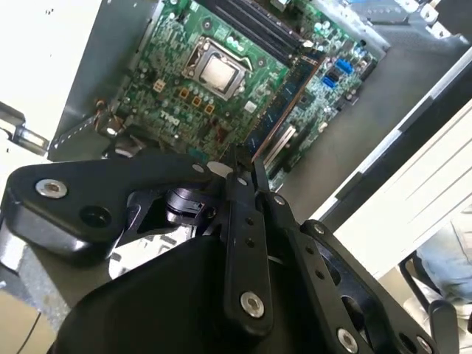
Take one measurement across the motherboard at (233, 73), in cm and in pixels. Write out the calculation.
Real size ≈ 24.8 cm
Opposite edges: (150, 36), (332, 118)
Size in pixels = √((332 − 150)² + (118 − 36)²) = 200 px
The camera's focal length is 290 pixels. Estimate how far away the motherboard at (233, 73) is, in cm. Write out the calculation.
Distance from the camera = focal length × real size / size in pixels = 290 × 24.8 / 200 = 36.0 cm
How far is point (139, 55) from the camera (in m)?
0.353
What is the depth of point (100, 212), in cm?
7.1
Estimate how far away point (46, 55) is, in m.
0.216
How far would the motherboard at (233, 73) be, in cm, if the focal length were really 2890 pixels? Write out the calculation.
Distance from the camera = focal length × real size / size in pixels = 2890 × 24.8 / 200 = 358.4 cm
